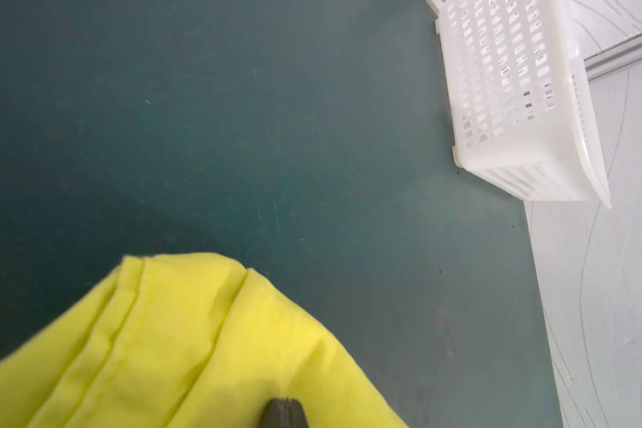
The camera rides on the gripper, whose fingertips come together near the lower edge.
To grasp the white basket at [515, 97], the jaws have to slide right.
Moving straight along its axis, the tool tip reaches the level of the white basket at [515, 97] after twenty-four centimetres.
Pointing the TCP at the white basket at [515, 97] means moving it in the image up.
